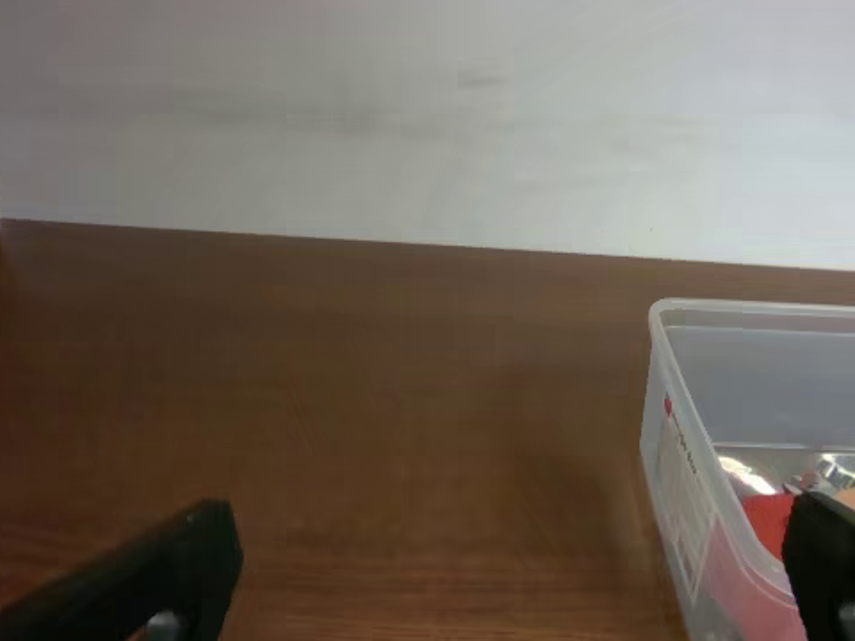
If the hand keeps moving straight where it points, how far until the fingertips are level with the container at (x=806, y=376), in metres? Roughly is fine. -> Around 0.22 metres to go.
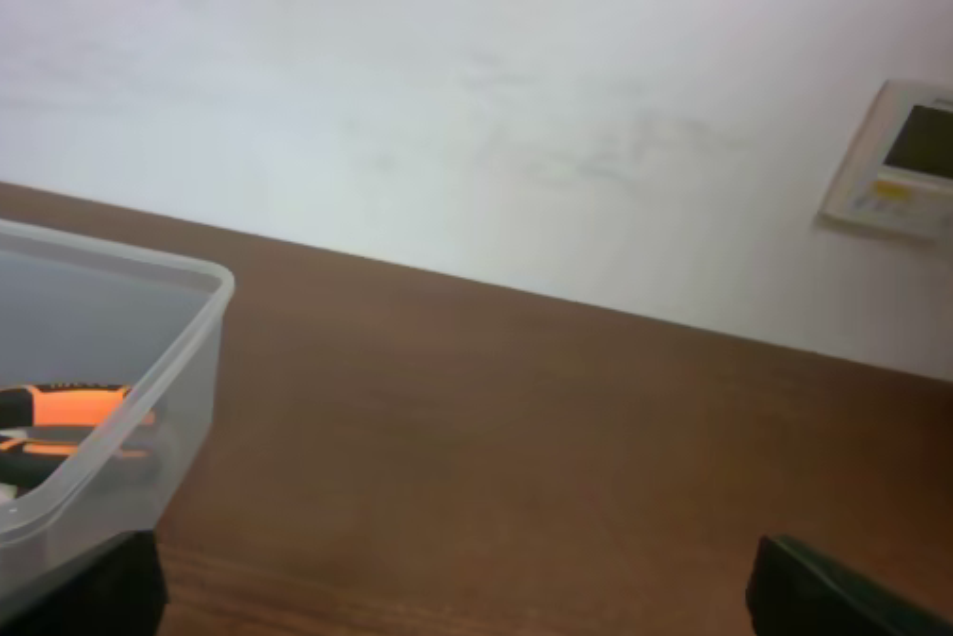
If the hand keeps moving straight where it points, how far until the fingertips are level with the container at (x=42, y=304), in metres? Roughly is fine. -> Around 0.23 metres to go.
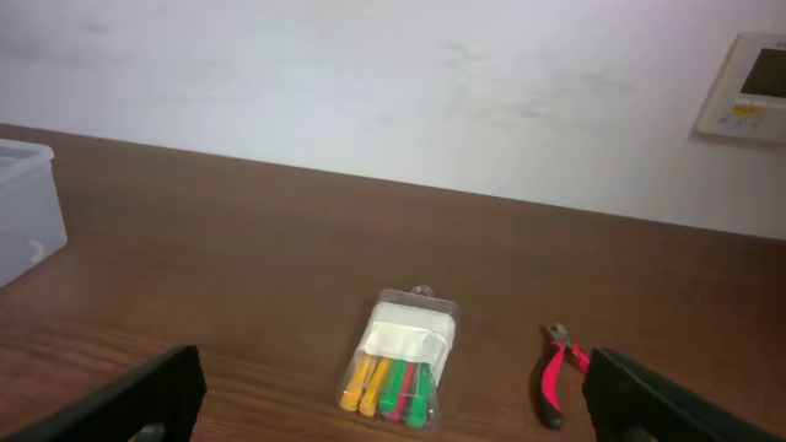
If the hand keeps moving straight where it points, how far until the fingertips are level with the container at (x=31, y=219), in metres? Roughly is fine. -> Around 0.25 metres to go.
